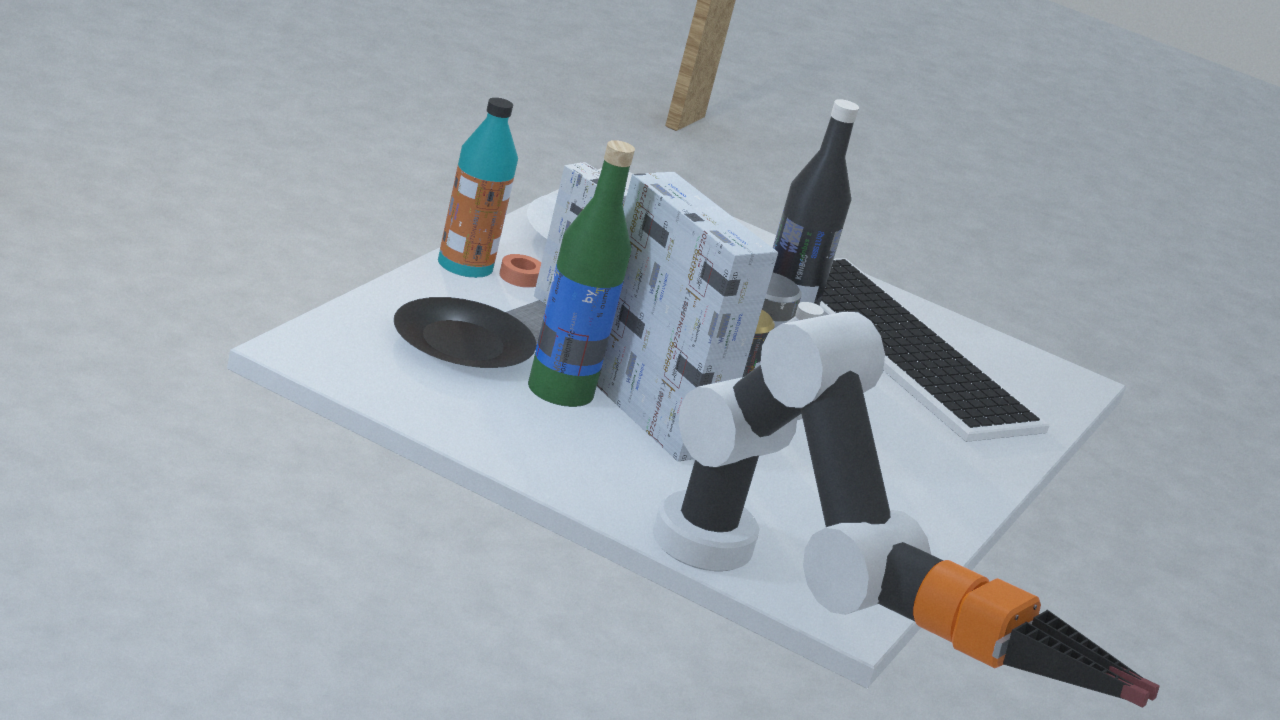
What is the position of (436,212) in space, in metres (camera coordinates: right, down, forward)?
(-0.412, -0.299, 4.521)

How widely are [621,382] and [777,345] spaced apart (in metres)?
0.42

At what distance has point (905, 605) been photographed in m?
2.00

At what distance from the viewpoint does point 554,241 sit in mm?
2655

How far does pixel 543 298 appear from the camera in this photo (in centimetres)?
268.6

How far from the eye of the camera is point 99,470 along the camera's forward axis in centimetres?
340.0

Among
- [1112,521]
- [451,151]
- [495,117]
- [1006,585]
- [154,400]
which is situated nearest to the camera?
[1006,585]

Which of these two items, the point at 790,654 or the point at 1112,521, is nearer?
the point at 790,654

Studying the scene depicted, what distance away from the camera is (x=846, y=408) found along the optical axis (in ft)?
6.79

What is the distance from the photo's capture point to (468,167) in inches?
104.39

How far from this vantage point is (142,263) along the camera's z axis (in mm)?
4028

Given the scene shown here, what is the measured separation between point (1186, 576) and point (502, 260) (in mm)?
1702

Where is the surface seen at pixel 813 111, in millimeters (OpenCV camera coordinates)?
(434, -622, 5585)

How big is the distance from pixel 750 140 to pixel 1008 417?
269.7 centimetres

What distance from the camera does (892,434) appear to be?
260.3 centimetres

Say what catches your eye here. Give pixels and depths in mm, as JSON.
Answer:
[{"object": "box", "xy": [681, 303], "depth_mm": 2388}]

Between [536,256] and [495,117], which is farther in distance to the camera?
[536,256]

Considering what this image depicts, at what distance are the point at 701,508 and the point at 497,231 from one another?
0.60 m
